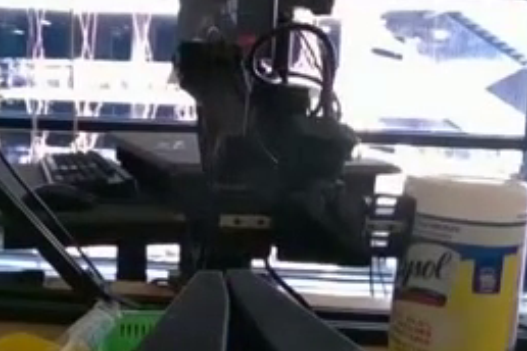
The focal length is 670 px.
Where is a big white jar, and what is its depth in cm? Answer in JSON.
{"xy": [464, 272], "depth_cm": 53.0}
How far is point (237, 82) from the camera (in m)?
0.767
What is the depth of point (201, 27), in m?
1.439
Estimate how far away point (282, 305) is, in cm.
8.9
